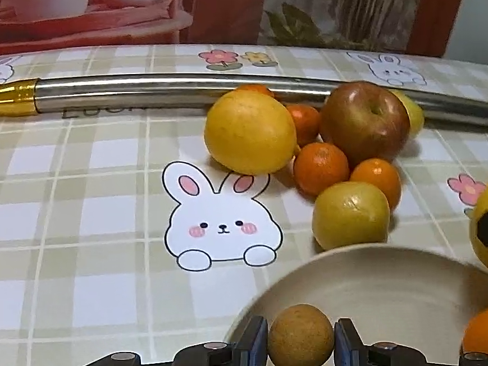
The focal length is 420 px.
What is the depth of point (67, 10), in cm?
48.8
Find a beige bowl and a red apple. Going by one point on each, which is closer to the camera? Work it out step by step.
Beige bowl: at (396, 275), depth ≈ 23.1 cm
Red apple: at (364, 122), depth ≈ 27.3 cm
Compare the depths: 23.1 < 27.3
Closer: beige bowl
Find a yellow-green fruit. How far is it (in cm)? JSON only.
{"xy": [350, 216], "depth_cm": 23.1}
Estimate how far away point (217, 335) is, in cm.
20.5
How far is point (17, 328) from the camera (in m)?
0.18
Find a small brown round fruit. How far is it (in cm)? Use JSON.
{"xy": [301, 338], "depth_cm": 14.6}
